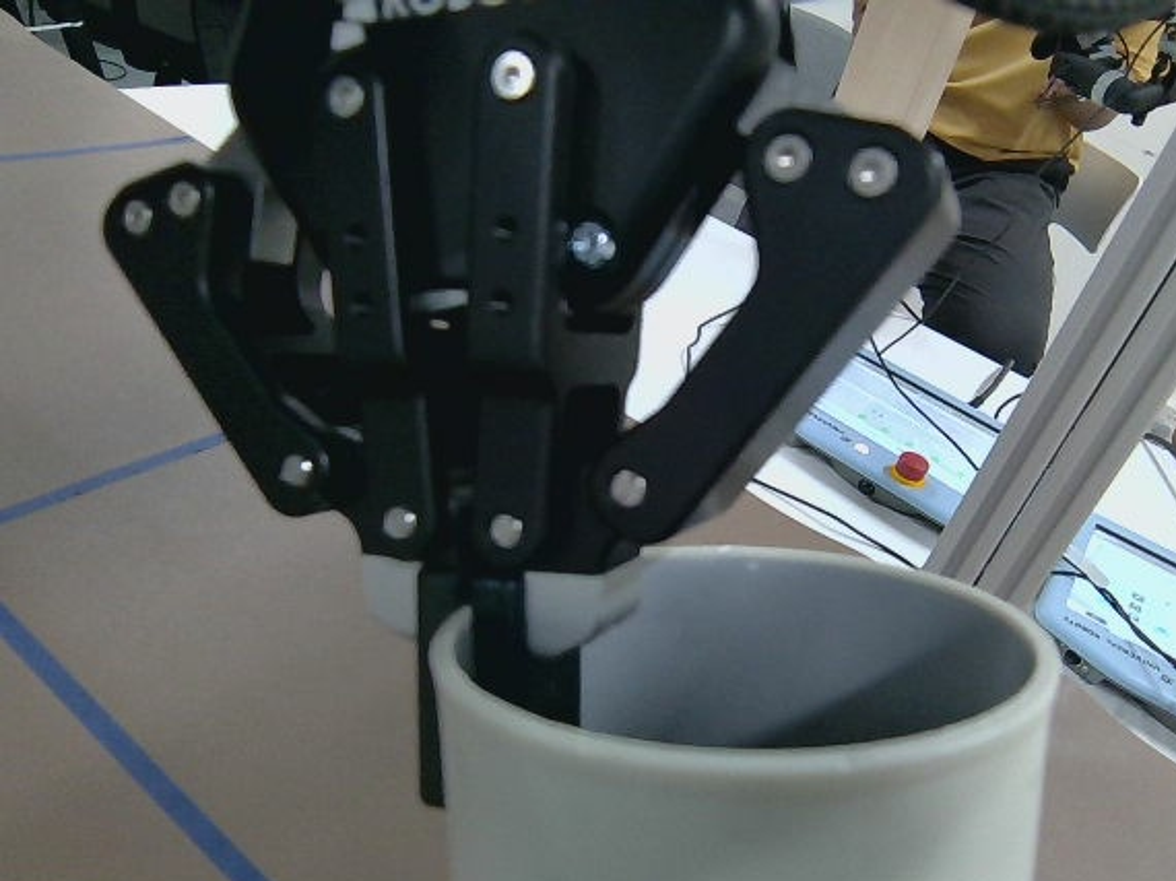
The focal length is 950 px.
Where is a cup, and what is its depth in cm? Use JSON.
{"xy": [723, 828], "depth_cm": 11.3}
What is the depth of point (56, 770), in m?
0.384
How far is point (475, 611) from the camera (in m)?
0.147
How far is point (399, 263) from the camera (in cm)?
13.7
